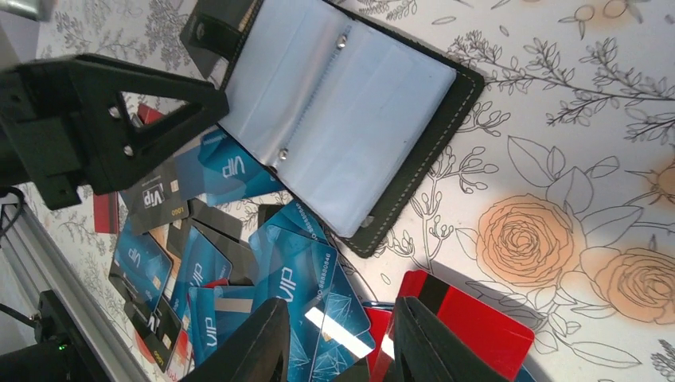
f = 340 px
### Suppose someone mistakenly exchanged the positions of the red card at pixel 470,326 and the blue VIP card at pixel 306,278. Would the red card at pixel 470,326 end up on the left or right of the blue VIP card at pixel 306,278 from this camera's view?
left

### Poking the blue VIP card at pixel 306,278 so it drifts away from the red card at pixel 470,326: right or left side, as the camera sees it?
right

